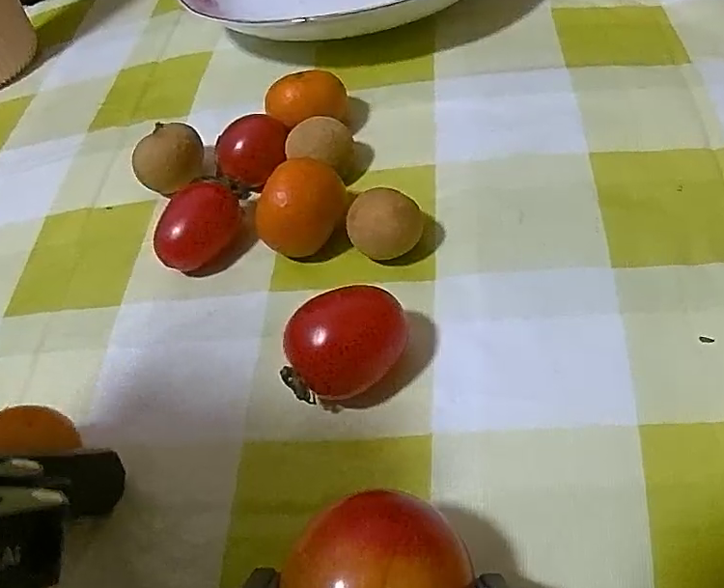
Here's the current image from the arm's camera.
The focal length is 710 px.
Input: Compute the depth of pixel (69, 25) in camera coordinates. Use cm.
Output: It's roughly 43.7 centimetres from the lens.
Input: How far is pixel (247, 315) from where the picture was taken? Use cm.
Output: About 24.1 centimetres from the camera.
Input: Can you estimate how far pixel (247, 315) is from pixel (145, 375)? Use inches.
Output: Best guess: 1.6 inches.
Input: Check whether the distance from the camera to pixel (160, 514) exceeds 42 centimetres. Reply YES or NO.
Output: NO
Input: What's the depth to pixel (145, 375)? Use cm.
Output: I'd say 23.3 centimetres.
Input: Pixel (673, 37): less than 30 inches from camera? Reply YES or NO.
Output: YES
